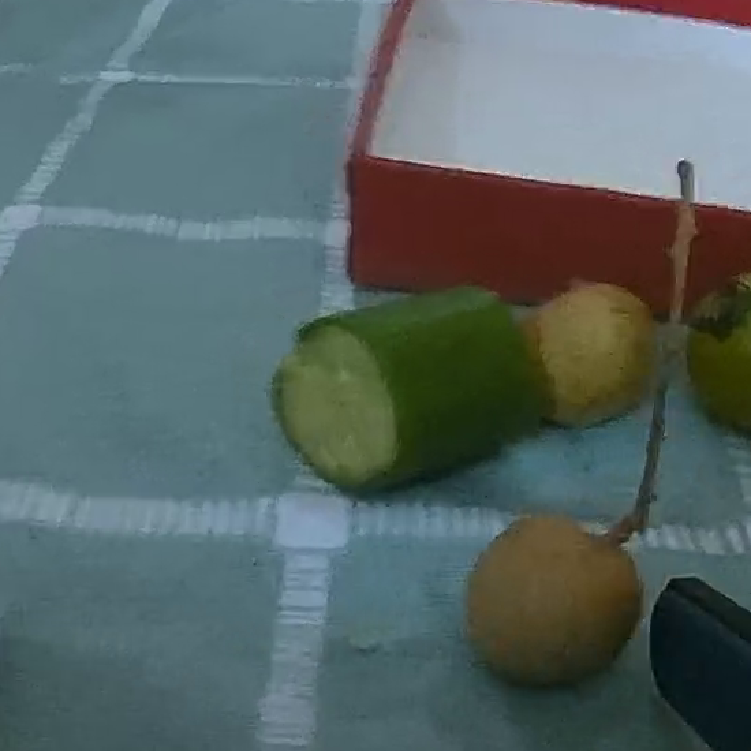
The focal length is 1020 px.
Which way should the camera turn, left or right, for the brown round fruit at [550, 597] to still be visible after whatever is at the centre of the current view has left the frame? Right.
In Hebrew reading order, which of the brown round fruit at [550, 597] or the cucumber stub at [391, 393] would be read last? The cucumber stub.
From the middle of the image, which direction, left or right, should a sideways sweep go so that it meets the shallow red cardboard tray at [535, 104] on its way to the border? Right.
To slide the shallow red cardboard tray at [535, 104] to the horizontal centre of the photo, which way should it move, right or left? Left.
